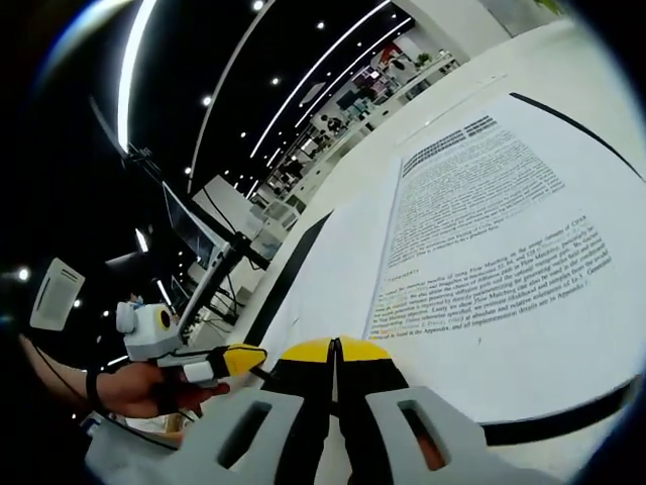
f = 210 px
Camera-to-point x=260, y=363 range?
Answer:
Approximately 207 millimeters
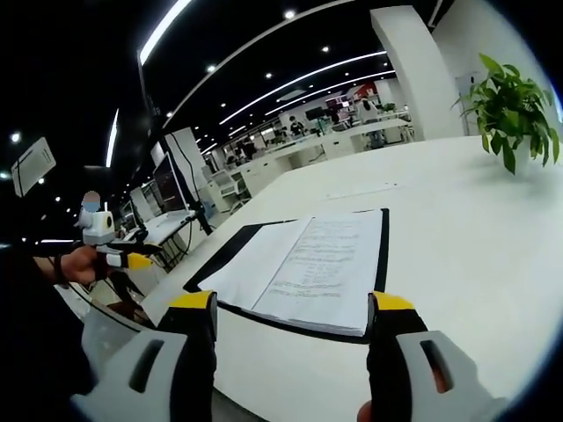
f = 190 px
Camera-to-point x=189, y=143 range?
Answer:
Approximately 4264 millimeters
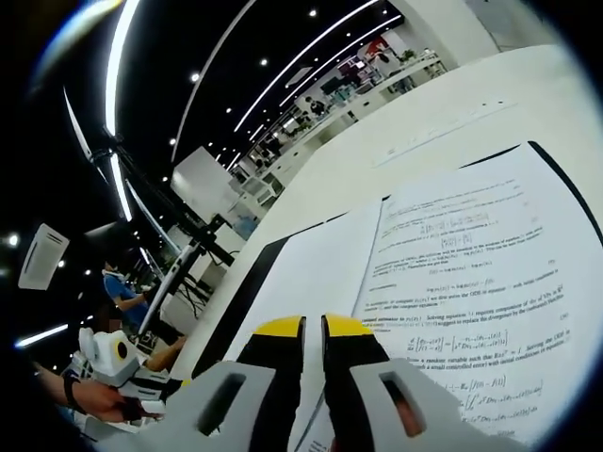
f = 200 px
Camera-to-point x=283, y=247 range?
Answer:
Approximately 352 millimeters
